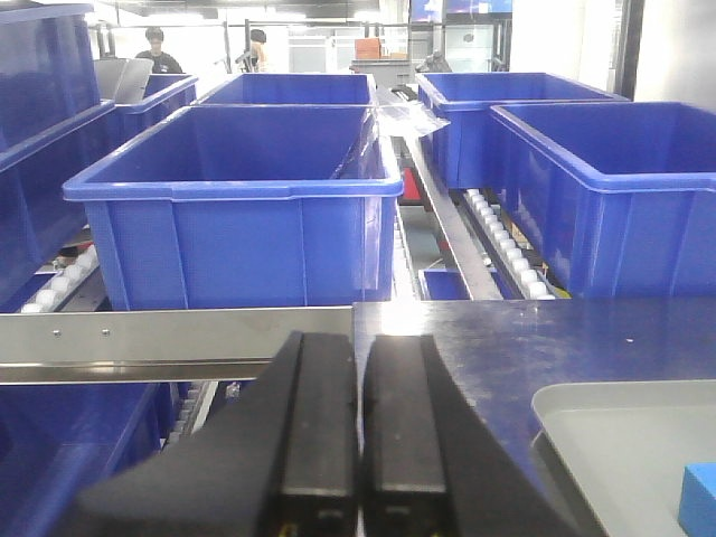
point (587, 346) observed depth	0.49 m
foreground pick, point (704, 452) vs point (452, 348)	point (704, 452)
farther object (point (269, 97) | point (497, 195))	point (269, 97)
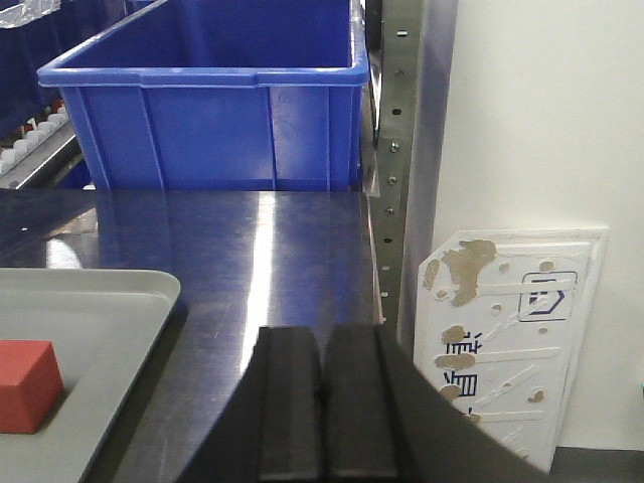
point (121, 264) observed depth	0.42 m
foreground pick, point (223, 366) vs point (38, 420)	point (38, 420)
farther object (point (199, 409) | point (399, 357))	point (199, 409)
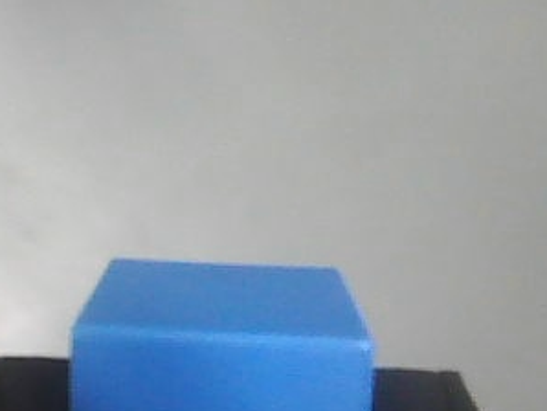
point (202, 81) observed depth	0.27 m
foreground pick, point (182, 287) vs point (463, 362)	point (182, 287)
